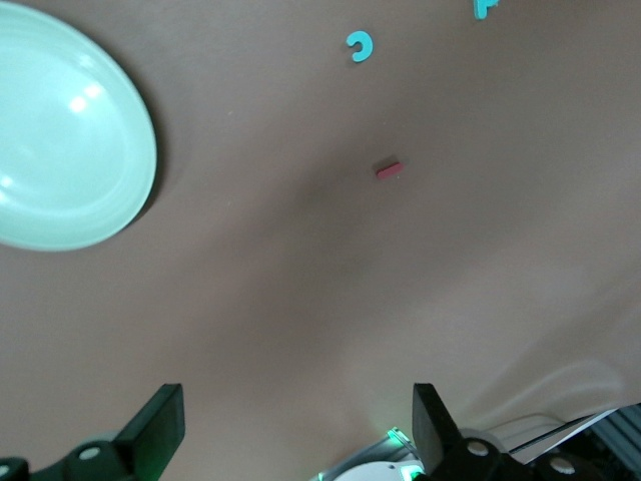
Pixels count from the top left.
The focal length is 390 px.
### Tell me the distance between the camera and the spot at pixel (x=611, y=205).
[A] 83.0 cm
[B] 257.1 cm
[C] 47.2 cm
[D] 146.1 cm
C

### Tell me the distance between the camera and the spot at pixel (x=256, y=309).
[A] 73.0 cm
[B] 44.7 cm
B

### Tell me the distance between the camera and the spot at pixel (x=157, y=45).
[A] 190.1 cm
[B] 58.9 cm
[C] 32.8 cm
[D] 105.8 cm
C

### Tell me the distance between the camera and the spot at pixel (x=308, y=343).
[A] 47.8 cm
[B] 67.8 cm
A

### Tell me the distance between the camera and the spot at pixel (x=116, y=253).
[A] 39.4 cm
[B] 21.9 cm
A

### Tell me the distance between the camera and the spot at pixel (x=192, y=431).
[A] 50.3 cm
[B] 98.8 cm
A

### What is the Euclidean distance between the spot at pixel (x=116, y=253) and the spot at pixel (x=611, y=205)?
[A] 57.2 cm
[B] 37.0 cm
A

